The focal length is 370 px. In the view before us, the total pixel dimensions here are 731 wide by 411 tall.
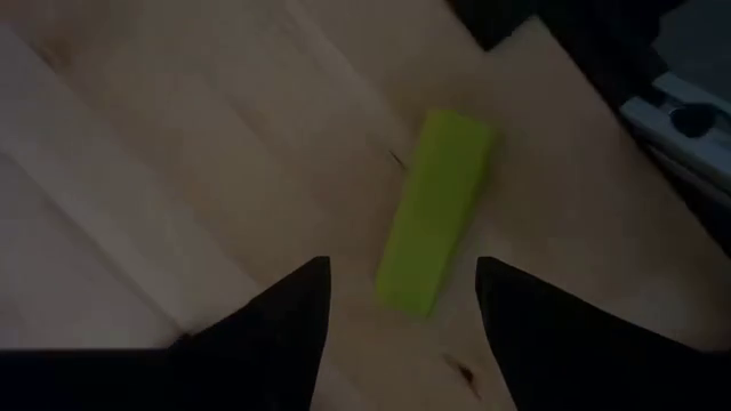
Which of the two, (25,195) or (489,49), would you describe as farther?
(25,195)

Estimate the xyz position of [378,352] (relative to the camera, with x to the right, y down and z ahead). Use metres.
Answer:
(0.005, 0.063, 0.163)

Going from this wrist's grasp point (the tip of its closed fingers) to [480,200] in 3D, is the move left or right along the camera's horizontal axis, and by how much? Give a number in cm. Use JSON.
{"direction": "right", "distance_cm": 3.3}

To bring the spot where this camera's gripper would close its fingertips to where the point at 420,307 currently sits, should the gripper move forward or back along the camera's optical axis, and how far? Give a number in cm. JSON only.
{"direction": "forward", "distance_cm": 3.5}

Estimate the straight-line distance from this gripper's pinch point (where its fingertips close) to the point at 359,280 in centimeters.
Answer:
4.9

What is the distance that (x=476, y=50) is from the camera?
13.0 centimetres

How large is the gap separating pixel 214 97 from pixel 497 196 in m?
0.117

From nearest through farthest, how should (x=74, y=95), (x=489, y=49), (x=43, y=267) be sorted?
1. (x=489, y=49)
2. (x=74, y=95)
3. (x=43, y=267)

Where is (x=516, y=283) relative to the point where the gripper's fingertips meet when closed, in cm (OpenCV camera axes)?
(2.4, -0.2, -2.6)

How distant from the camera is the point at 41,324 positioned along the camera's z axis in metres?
0.180

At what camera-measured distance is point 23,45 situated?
14.8cm

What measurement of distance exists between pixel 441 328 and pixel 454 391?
3.2cm

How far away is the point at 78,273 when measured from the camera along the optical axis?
17.1 cm

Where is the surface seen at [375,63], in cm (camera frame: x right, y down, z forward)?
(0.3, -5.3, 13.5)

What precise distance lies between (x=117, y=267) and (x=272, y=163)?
0.298 feet

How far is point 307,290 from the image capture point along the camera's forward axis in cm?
8.1

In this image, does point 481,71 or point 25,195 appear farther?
point 25,195

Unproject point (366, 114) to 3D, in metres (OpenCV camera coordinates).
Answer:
(-0.001, -0.036, 0.140)

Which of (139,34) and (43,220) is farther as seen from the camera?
(43,220)

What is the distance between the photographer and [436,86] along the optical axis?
5.29 inches

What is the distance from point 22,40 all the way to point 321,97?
0.407 ft

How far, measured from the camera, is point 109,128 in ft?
0.499

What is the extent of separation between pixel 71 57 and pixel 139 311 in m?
0.112

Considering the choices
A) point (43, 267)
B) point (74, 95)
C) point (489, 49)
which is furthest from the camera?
point (43, 267)

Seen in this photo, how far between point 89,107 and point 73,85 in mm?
11

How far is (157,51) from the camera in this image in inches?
5.61

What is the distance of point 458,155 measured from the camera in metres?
0.130
